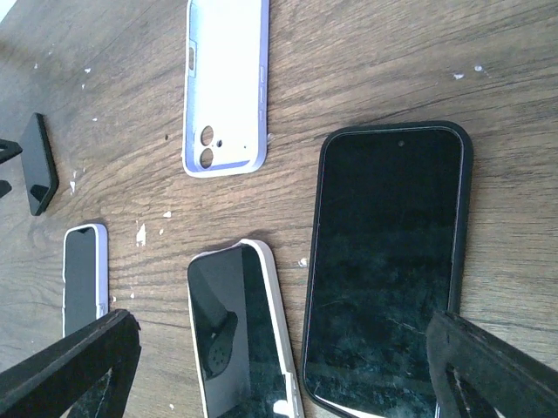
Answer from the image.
Query: Move the jaws to point at the white case at [227, 38]: how far each way in centimetres? Roughly is fine. Digits only. Use signs: + is right and down.
Result: [-4, -8]
Query: Please tell me how far I should go up or down in the gripper frame to center on the white-edged phone at [247, 374]. Use centimetres. Roughly is fine. Digits only. Positive means down.
Result: 11
Query: Along the approach direction, how far is the black case at [458, 256] past the fingertips in centimetres? Roughly is fine. Digits only.
Result: 5
Query: How much approach distance remains between the fingertips and the white-edged phone at [247, 374] in centimetres? Roughly is fine. Digits only.
Result: 8
Query: Should the end effector go left or right so it's aligned with the black case at [458, 256]?
Result: right
Query: How much reach is still needed along the approach axis to get level with the white case at [227, 38] in centimetres? Roughly is fine. Digits only.
Result: 21
Query: Which way must you shift to be aligned with the white-edged phone at [247, 374]: left or right?
Result: left
